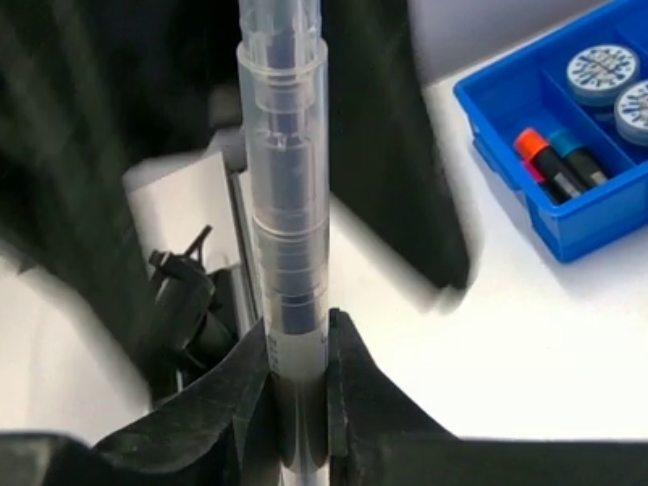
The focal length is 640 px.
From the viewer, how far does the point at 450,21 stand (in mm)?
765

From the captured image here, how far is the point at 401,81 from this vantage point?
0.370 ft

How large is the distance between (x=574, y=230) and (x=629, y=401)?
0.14 m

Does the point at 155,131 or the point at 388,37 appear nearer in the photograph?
the point at 388,37

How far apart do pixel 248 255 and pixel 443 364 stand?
266 mm

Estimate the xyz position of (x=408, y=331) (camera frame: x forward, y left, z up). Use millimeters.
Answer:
(589, -78, -83)

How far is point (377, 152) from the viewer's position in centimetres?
11.9

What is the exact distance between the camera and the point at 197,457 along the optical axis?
6.6 centimetres

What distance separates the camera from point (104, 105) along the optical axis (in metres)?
0.09

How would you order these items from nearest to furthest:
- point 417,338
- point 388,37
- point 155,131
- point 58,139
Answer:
point 58,139
point 388,37
point 155,131
point 417,338

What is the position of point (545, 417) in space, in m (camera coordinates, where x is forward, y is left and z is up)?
(0.499, -0.176, -0.138)

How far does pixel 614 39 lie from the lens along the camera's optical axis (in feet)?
2.07

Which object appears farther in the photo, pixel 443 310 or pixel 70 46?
pixel 443 310

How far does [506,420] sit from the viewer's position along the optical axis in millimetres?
509

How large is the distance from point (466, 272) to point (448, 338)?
1.559ft

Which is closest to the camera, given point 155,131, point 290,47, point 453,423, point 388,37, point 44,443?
point 44,443

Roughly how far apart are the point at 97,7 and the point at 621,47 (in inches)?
24.38

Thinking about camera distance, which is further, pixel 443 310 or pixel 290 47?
pixel 443 310

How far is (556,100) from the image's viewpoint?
0.63 m

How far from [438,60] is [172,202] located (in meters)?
0.38

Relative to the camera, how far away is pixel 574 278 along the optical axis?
556mm

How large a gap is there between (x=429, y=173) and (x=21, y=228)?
0.250ft

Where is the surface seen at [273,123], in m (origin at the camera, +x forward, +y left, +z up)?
(0.066, 0.005, 0.012)
